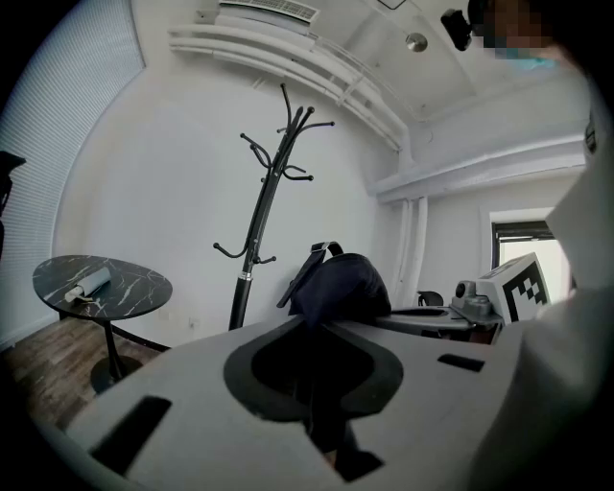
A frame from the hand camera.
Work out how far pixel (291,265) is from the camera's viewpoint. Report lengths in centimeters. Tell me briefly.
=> Close to 118.0 cm.
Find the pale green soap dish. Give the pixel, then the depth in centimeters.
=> The camera can't see the pale green soap dish from here.
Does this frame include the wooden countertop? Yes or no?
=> No.
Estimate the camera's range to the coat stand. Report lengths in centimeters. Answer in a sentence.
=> I'd say 45.4 cm.
